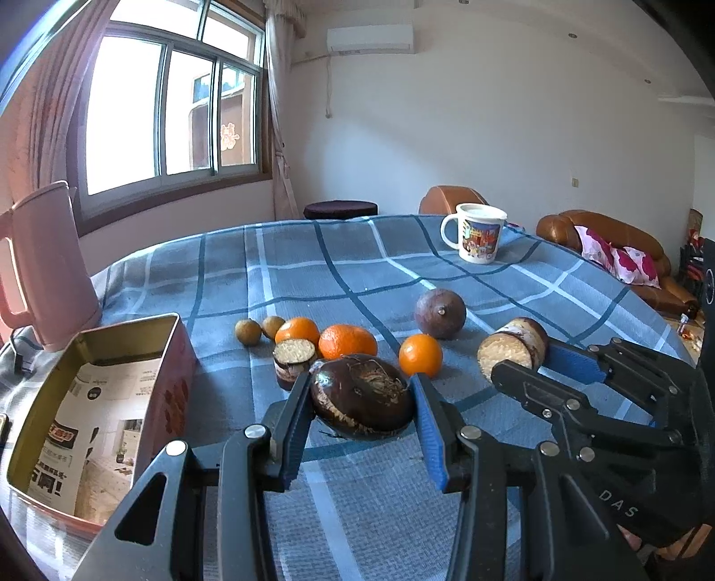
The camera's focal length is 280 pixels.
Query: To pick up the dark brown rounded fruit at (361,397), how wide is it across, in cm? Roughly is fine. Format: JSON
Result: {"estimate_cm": 4}
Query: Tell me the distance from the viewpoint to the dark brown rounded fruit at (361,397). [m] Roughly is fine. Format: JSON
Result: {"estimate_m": 0.09}
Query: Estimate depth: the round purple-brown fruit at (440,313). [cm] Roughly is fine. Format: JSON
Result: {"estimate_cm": 23}
